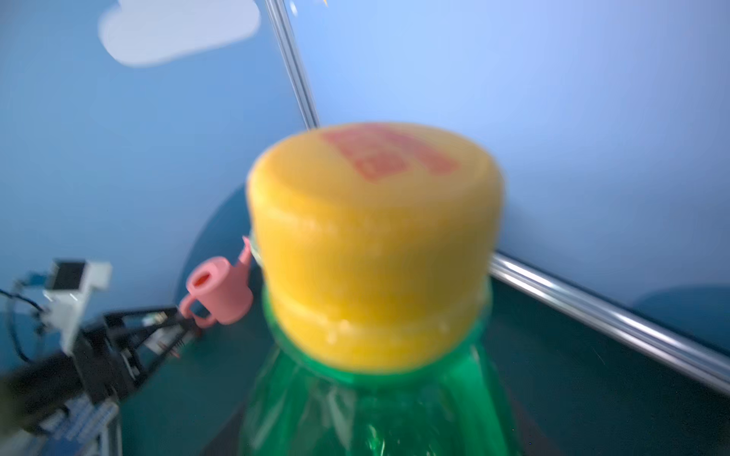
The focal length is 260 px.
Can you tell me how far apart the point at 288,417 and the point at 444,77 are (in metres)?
0.46

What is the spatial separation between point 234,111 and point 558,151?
671 mm

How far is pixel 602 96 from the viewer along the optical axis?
29.3cm

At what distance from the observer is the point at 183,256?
65.9 cm

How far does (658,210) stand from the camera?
311 mm

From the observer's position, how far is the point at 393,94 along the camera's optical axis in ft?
1.69

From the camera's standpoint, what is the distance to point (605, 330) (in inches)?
15.39

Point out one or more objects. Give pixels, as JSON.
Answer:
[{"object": "green bottle", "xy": [375, 284]}]

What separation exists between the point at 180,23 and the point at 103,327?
0.55 meters

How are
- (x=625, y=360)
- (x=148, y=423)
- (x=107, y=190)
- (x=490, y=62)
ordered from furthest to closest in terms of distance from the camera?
(x=107, y=190)
(x=148, y=423)
(x=625, y=360)
(x=490, y=62)

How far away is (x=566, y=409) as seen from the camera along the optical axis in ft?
1.26

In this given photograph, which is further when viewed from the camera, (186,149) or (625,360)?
(186,149)

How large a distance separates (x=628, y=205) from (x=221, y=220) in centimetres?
81.2

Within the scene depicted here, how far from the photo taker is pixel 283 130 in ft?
2.36

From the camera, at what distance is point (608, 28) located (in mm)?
261

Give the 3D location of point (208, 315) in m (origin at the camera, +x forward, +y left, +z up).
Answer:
(0.630, 0.390, -0.240)

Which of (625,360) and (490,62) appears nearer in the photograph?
(490,62)

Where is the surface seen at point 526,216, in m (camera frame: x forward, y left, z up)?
(0.447, -0.281, -0.006)
